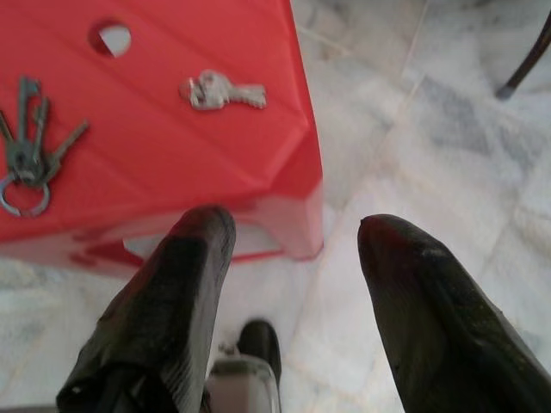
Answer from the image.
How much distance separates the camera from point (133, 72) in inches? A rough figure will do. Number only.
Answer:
10
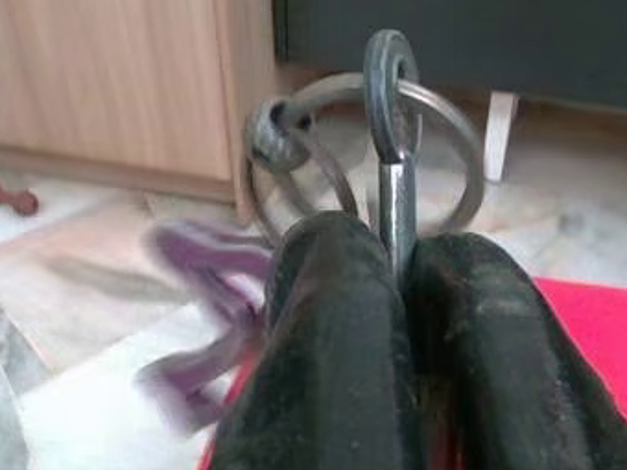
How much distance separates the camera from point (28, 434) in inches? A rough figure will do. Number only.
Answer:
35
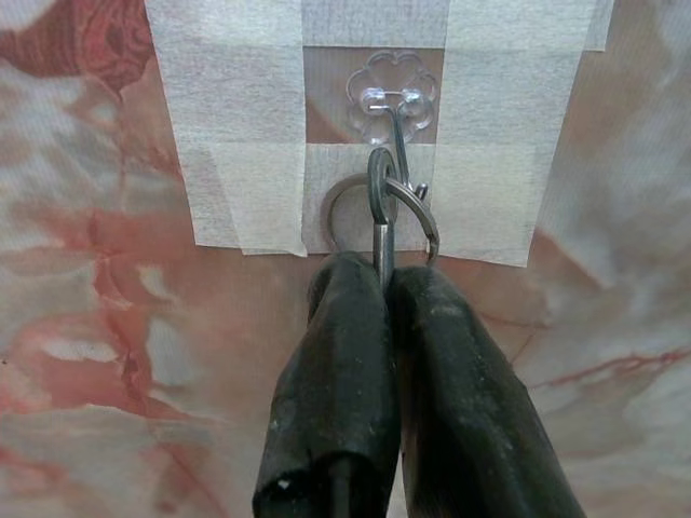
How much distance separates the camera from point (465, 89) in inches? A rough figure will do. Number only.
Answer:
4
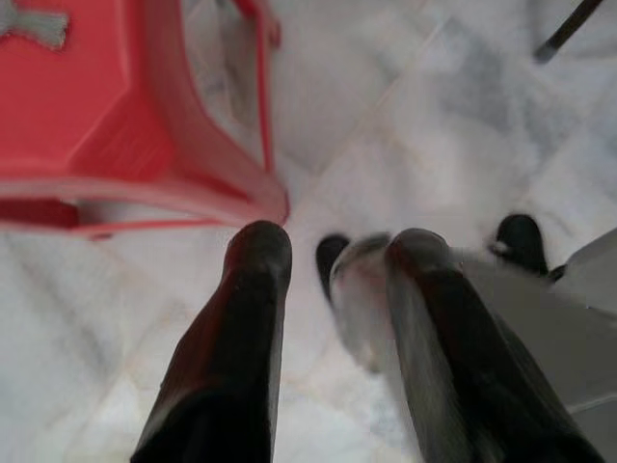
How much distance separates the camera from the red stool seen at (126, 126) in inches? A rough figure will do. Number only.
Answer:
7
